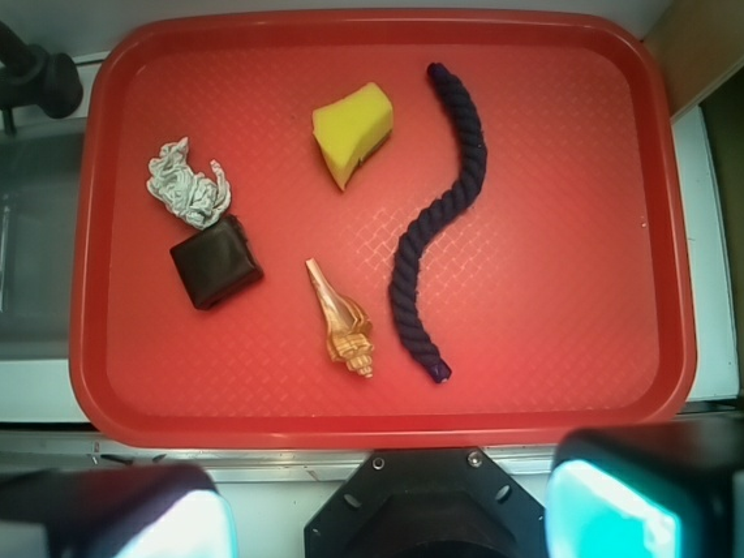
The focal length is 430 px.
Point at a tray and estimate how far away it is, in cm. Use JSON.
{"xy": [585, 377], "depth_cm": 28.7}
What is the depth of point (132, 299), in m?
0.278
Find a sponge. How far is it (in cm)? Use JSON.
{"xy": [352, 133], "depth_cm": 26.8}
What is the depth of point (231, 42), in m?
0.296
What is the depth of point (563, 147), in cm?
30.2
